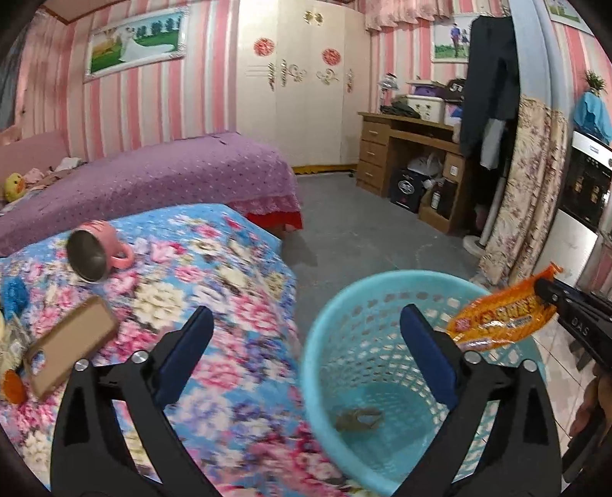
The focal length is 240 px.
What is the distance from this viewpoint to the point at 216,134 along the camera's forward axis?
1.965 m

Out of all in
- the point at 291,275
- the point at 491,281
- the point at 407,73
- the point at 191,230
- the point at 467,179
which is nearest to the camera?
the point at 191,230

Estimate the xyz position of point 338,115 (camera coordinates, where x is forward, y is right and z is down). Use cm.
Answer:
(236.1, 36.5, -149.9)

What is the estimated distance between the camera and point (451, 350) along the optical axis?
69mm

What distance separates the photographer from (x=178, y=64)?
5.882ft

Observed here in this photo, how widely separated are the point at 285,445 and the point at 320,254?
3.670 feet

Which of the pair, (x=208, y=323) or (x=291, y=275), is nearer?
(x=208, y=323)

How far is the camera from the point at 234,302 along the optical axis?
218mm

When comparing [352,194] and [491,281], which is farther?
[352,194]

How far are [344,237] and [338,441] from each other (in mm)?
1298

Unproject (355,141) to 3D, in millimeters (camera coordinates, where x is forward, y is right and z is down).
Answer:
(2605, 591, -1278)

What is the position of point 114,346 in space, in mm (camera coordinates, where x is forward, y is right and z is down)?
(156, -181, 95)

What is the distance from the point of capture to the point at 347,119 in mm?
2430

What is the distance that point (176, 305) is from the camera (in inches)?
8.03

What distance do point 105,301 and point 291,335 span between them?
0.733ft

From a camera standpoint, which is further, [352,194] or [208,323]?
[352,194]

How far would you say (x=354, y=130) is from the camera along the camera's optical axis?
2.529m

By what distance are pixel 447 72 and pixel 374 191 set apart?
55.84 inches

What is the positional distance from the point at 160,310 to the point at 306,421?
167 mm

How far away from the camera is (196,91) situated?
2.084 m

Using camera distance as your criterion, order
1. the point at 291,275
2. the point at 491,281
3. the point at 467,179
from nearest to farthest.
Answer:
1. the point at 291,275
2. the point at 491,281
3. the point at 467,179

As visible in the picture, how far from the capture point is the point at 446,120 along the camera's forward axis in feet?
4.826

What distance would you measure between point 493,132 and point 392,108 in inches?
42.89
